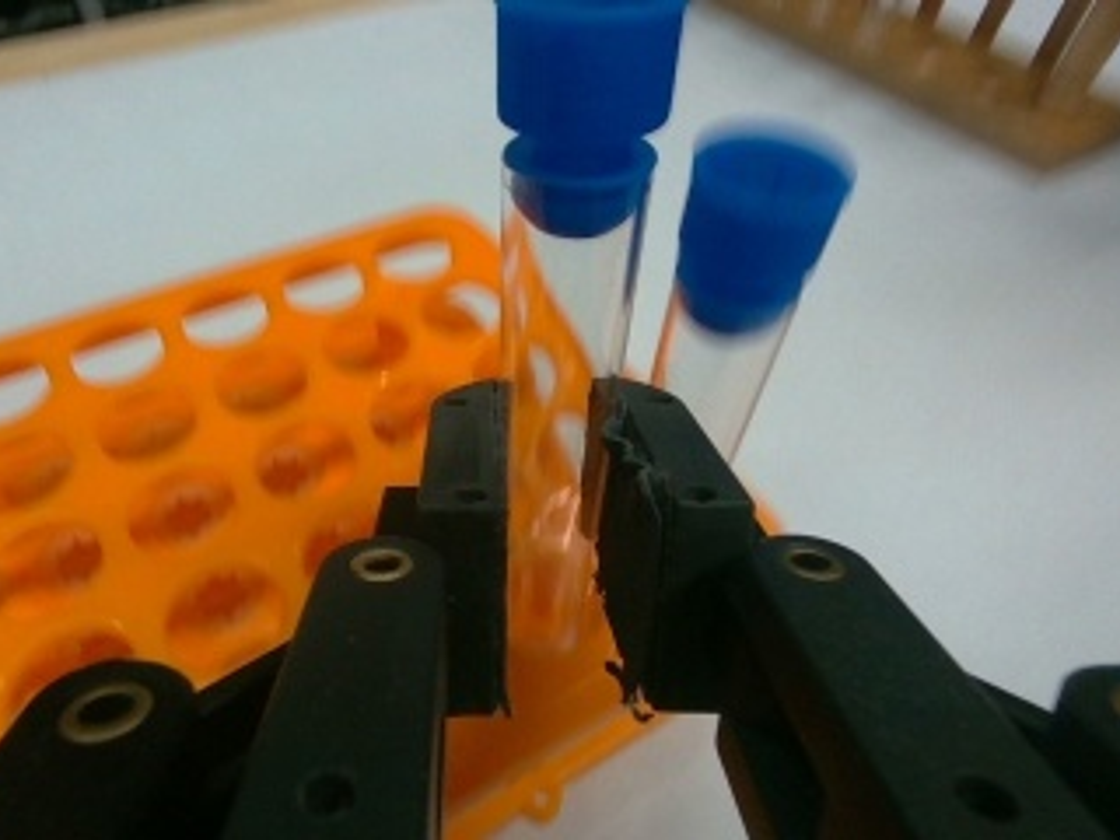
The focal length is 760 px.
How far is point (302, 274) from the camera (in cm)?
17.4
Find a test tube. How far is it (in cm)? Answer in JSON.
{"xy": [771, 173], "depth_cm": 6.8}
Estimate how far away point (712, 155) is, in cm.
6.9
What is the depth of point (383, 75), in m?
0.346
